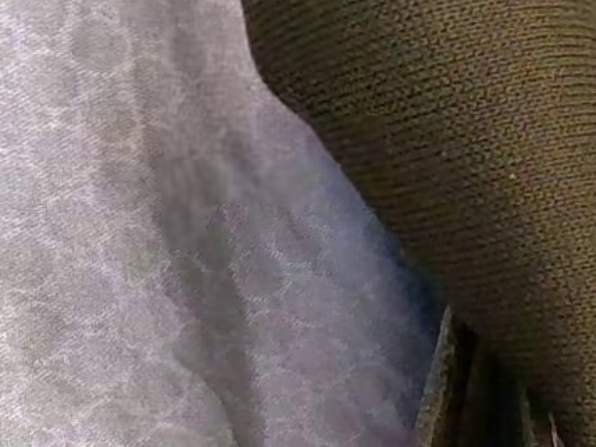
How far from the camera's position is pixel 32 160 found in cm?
17.4

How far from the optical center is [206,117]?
7.04 inches

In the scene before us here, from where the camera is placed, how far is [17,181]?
0.173 m

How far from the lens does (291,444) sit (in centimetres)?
17.8
